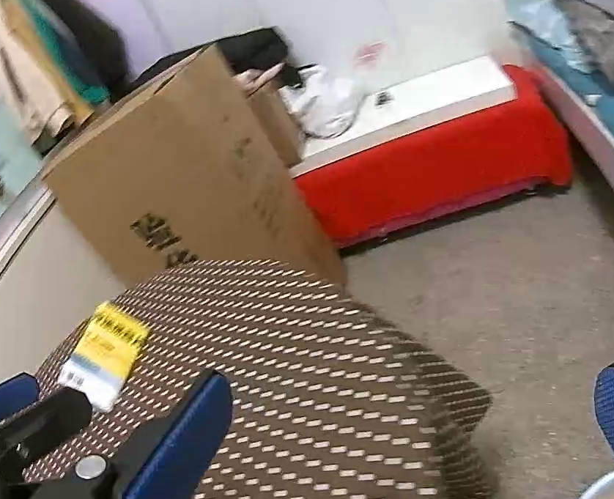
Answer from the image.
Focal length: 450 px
> Using depth, how far is point x=135, y=257 from point x=174, y=113?
[A] 0.821 metres [B] 0.112 metres [C] 0.422 metres [D] 0.217 metres
[C] 0.422 metres
> Using depth, how far is point x=79, y=314 from point x=476, y=76?
[A] 3.055 metres [B] 1.293 metres [C] 1.988 metres
[B] 1.293 metres
> Using depth, how far is point x=505, y=268 from point x=566, y=220?
[A] 0.248 metres [B] 0.133 metres
[A] 0.248 metres
> Ranking point x=174, y=113 and point x=609, y=237 by distance from the camera, which comes out farther?
[A] point x=174, y=113 [B] point x=609, y=237
[B] point x=609, y=237
> Can you tell how far point x=505, y=268 is from the camera?
[A] 1.157 metres [B] 5.851 metres [C] 1.985 metres [D] 3.408 metres
[A] 1.157 metres
> Estimate the distance between the camera and point x=476, y=76.
[A] 4.327 metres [B] 2.843 metres [C] 1.868 metres [D] 1.228 metres
[D] 1.228 metres
